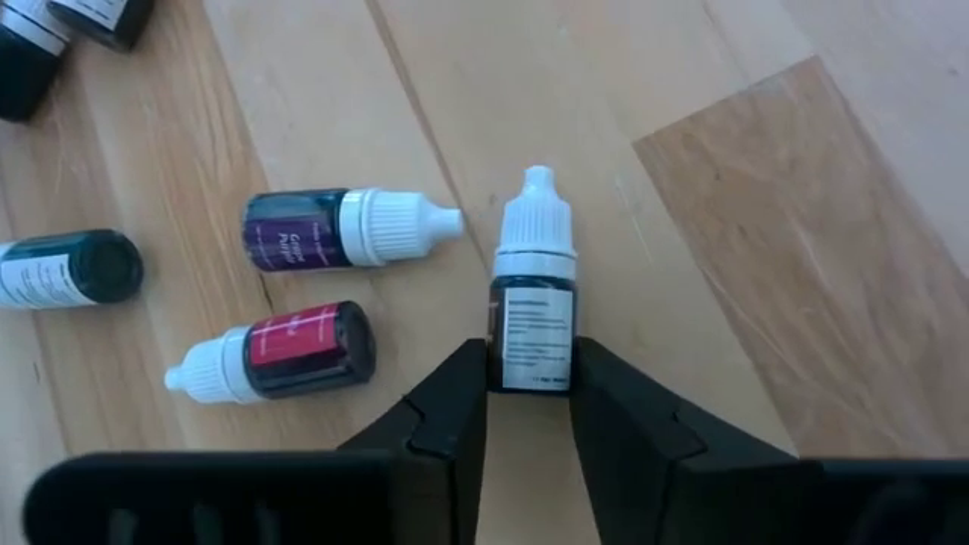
Tell me how long the white-tipped bottle seen at (x=533, y=286) is, end to end. (in inches) Number only.
1.9
what is distance of the white-tipped bottle seen at (x=533, y=286) to the camera
(in inches) Number only.
3.8
For my lab report, what is the width of the white-tipped bottle seen at (x=533, y=286), in inches? Number only.
0.6
